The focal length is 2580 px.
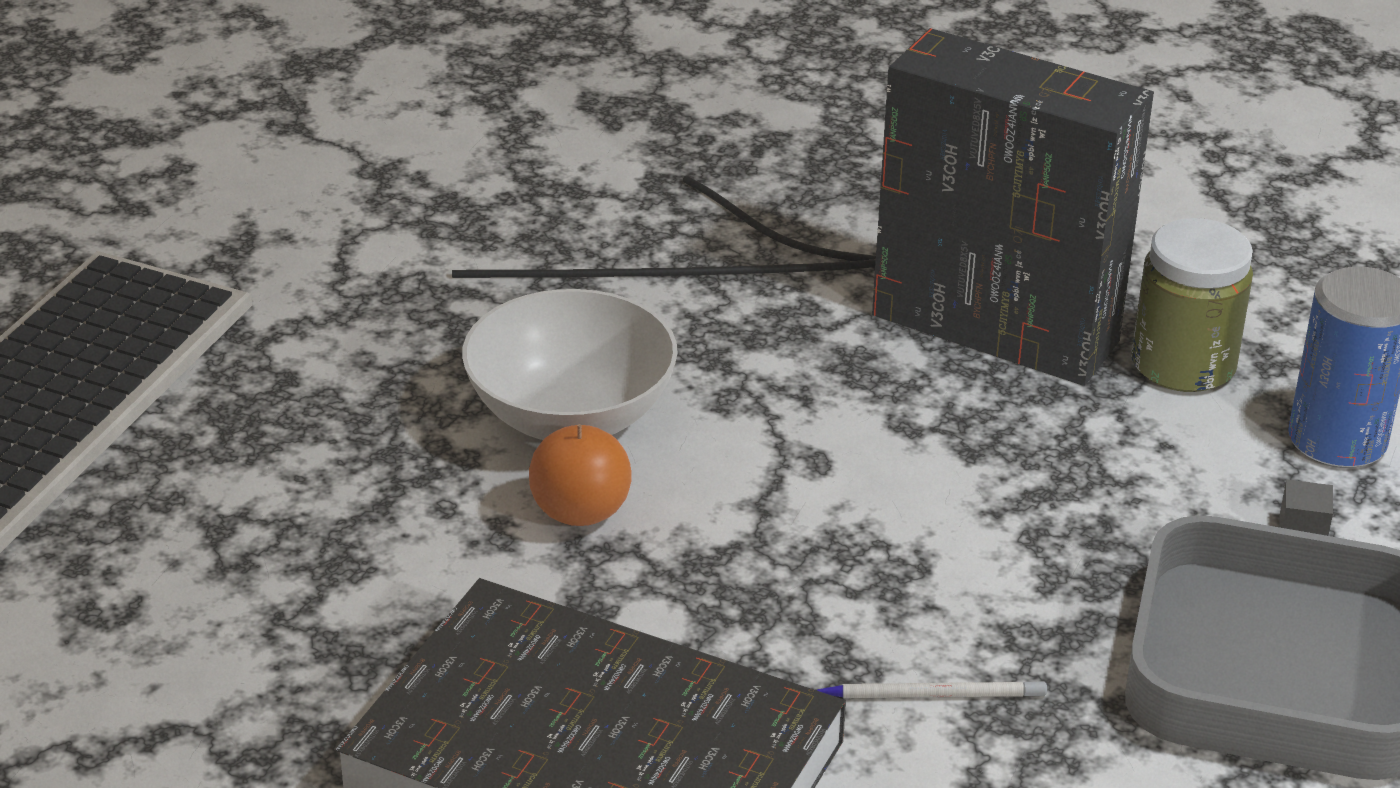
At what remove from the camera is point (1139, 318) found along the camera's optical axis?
177.2 centimetres

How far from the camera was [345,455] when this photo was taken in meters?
1.708

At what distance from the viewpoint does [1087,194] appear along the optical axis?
5.563ft

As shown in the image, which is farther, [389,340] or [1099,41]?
[1099,41]

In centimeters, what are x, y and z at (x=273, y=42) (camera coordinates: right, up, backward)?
(-35.5, 29.3, -215.1)

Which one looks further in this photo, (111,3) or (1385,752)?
(111,3)

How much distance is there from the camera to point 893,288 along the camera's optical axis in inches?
71.73

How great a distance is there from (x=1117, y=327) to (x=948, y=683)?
0.382 metres

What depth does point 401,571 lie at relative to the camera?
161.5 cm

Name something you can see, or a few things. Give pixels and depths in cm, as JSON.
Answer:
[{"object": "bowl", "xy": [569, 360], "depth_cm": 177.8}, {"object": "box", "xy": [1008, 203], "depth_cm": 173.2}]

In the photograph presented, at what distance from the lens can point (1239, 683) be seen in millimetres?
1540

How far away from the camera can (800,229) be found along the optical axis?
1.934 m

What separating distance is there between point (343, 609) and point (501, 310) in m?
0.268

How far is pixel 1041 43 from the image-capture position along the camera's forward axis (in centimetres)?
216.8

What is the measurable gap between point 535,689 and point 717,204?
582 mm

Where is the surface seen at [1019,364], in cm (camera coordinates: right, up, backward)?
(22.3, 2.1, -180.1)

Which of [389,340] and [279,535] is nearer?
[279,535]

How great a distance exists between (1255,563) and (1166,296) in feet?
0.693
